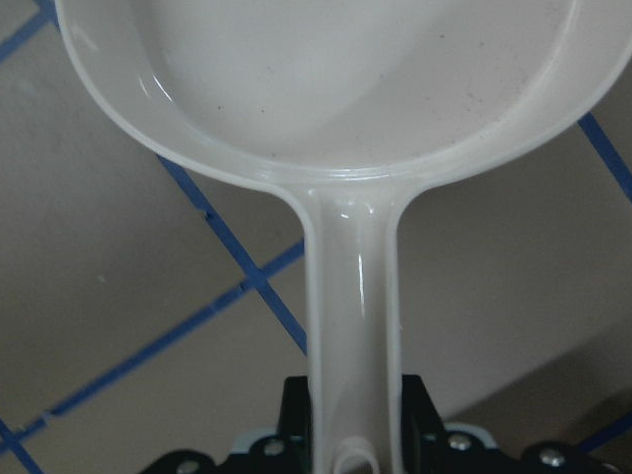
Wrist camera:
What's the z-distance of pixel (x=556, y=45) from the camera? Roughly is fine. Roughly 19 cm.
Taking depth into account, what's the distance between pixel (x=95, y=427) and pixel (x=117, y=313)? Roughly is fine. Roughly 9 cm.
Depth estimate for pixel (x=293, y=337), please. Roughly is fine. Roughly 33 cm.
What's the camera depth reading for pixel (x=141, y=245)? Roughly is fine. Roughly 33 cm.
